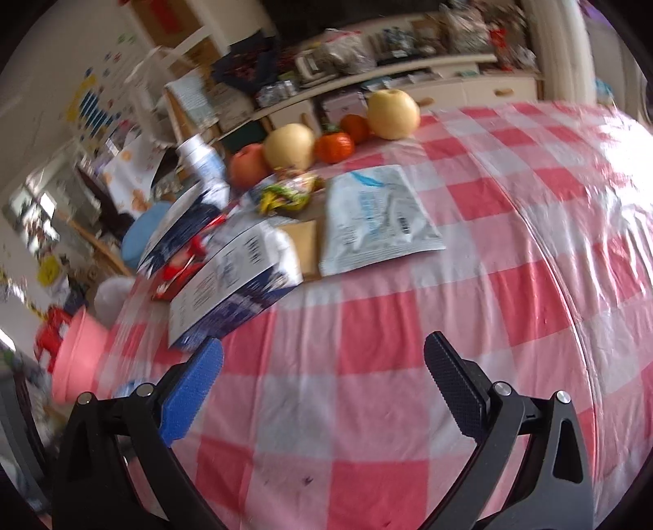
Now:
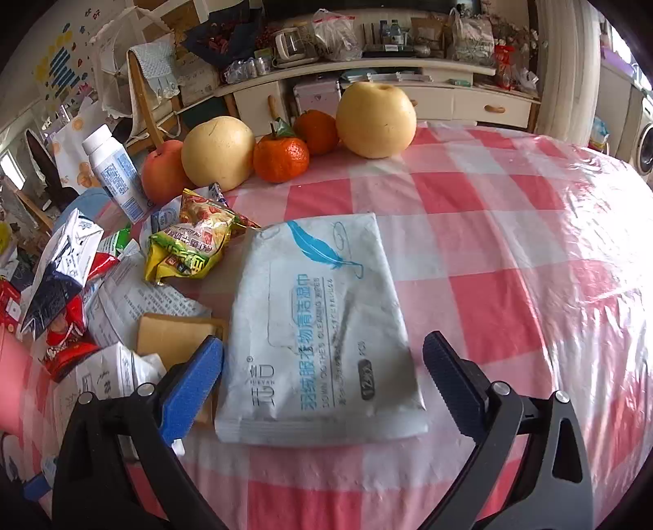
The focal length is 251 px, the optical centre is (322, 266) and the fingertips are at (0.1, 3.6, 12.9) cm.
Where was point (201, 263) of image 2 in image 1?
[300, 199]
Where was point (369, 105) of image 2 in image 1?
[385, 105]
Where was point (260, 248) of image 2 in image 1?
[336, 182]
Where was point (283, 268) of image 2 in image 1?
[351, 189]
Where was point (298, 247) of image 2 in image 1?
[357, 180]
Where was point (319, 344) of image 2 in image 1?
[377, 216]
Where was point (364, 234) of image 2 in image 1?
[393, 171]
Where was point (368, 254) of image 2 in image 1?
[396, 179]
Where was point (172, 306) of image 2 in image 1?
[283, 223]
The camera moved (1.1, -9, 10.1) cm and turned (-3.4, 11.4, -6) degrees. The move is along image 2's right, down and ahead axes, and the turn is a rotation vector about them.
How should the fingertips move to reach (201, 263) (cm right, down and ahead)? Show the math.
Match in image 1: (300, 199)
Lens distortion: small
With the camera's turn undone = (300, 199) rotated by (3.4, -11.4, 6) degrees = (256, 175)
Parallax in y = 175 - 263 = -88 px
Pixels from centre = 175 - 266 = -91 px
Depth = (focal length * move down - pixels from centre * move ahead) / parallax = (251 * (-9) - (-91) * 10.1) / (-88) = (-2259 - (-919.1)) / (-88) = -1339.9 / (-88) = 15.2 cm
Right of the camera ~ -8.0 cm
Down from the camera ~ -0.2 cm
Offset = (right, down, depth) - fingertips = (-8.0, -0.2, 15.2) - (0.1, 3.6, 12.9) = (-8.1, -3.8, 2.3) cm
Would closing now pinch that exact spot? no
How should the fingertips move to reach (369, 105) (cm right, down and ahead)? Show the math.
Match in image 1: (385, 105)
Lens distortion: too large to triangulate
Depth ~ 18.4 cm
Right of the camera ~ 4.1 cm
Down from the camera ~ -14.0 cm
Offset = (right, down, depth) - fingertips = (4.1, -14.0, 18.4) - (0.1, 3.6, 12.9) = (4.0, -17.6, 5.5) cm
Would closing now pinch that exact spot? no
